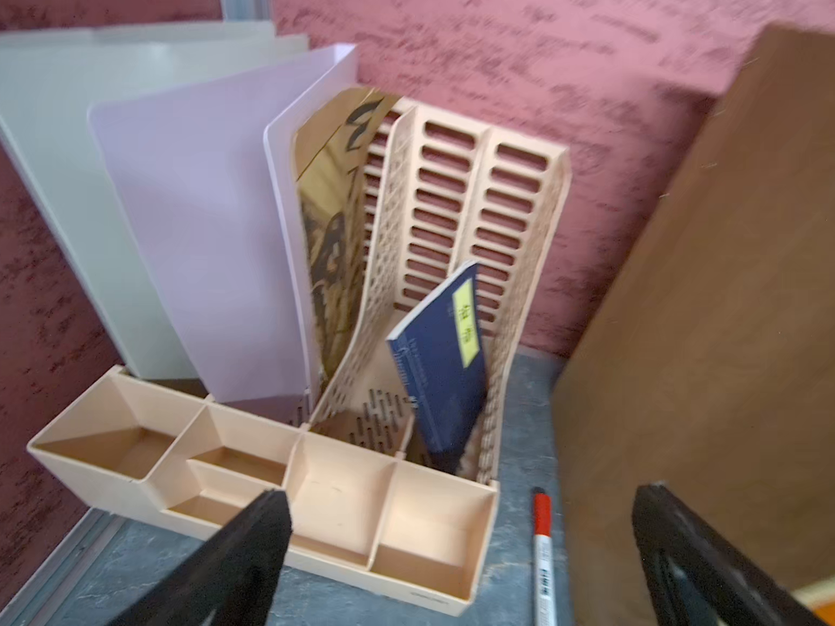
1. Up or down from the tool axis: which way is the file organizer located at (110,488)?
Down.
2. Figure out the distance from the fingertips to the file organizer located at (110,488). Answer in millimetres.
315 mm.
